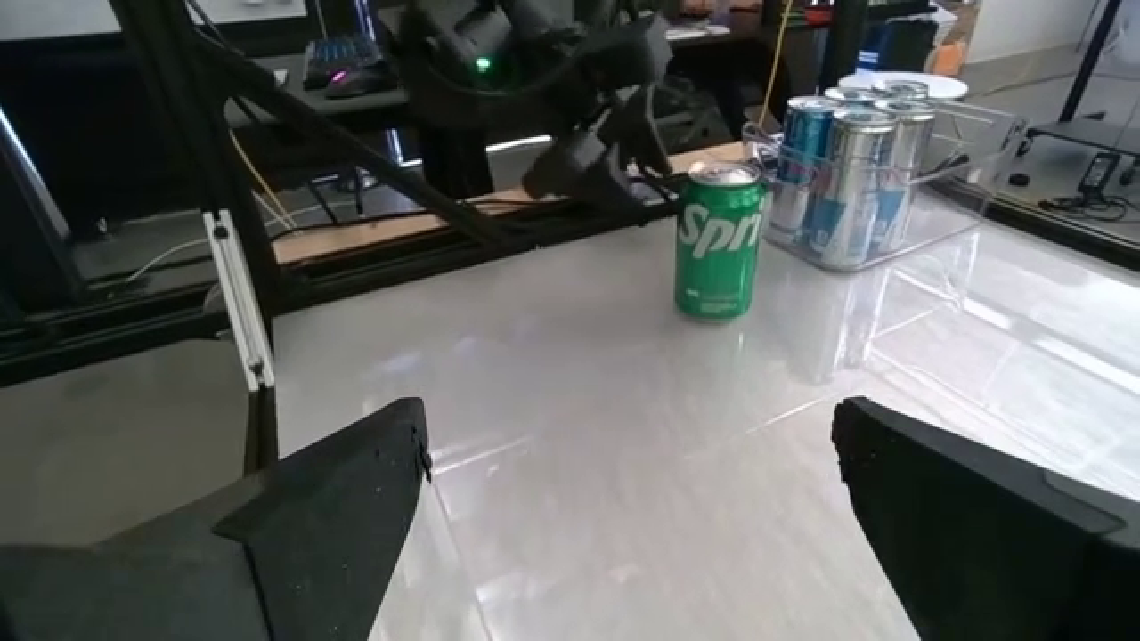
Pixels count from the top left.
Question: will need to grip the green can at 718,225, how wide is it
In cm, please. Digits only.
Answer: 6.2

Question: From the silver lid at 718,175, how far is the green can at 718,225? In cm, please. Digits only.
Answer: 3.7

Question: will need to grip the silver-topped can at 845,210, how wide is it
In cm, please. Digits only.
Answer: 5.0

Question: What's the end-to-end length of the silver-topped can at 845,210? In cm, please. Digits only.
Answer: 14.0

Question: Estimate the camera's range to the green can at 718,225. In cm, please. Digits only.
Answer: 43.1

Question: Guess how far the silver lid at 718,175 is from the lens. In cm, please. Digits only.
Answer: 42.8

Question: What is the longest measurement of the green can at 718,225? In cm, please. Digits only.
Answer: 12.7

